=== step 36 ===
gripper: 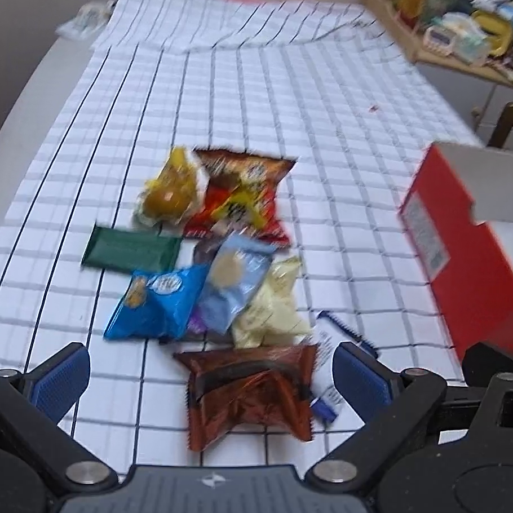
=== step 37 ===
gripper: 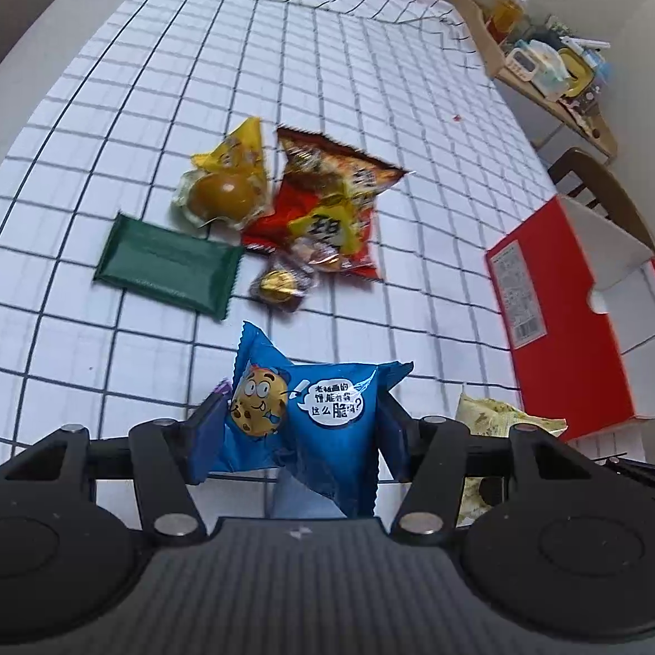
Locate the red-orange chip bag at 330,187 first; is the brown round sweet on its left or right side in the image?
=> Left.
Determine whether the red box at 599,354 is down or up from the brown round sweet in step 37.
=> Down.
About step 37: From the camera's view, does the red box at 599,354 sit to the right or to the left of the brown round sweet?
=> Right.
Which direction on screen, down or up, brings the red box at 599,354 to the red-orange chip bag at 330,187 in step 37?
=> Up.
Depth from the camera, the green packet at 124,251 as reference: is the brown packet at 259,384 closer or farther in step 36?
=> Closer.
